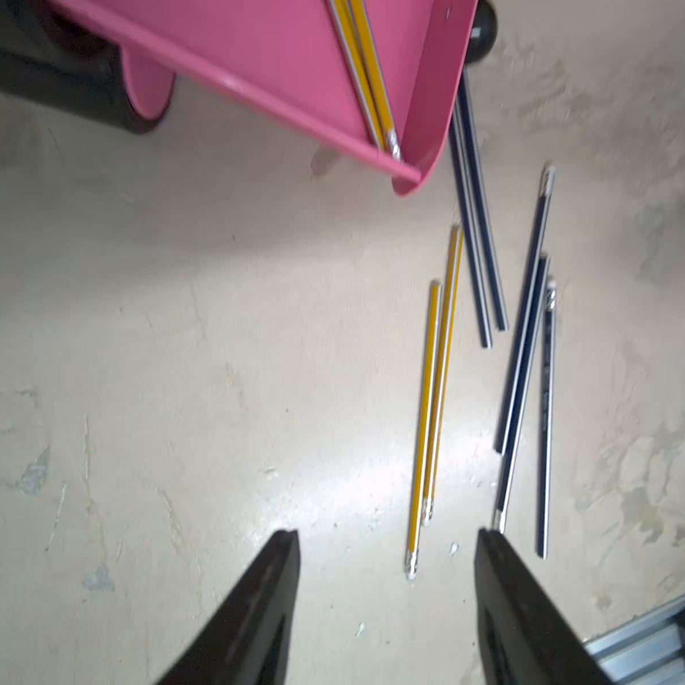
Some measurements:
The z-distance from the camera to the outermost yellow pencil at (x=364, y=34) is 18.3cm.
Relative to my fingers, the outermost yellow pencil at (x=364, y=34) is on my left.
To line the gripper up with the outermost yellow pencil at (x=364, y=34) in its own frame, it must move 12.5cm up.
